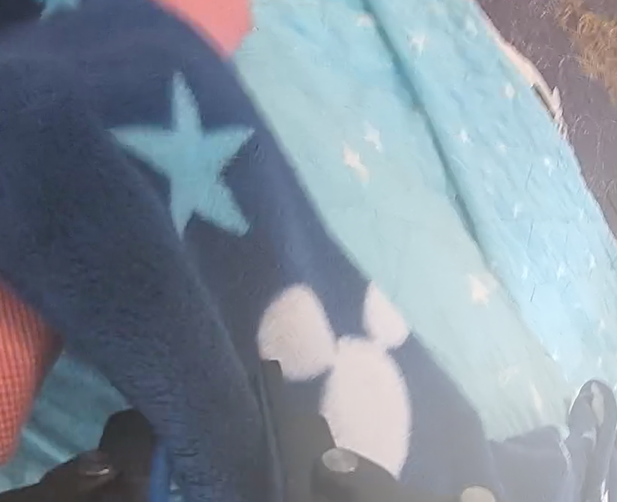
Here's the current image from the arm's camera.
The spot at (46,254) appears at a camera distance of 3.5 inches.
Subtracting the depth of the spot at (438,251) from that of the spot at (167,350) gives -8.1 inches.
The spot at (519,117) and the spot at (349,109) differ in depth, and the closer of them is the spot at (349,109).
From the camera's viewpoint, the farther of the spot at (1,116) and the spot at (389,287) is the spot at (389,287).
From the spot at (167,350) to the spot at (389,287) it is 6.4 inches.
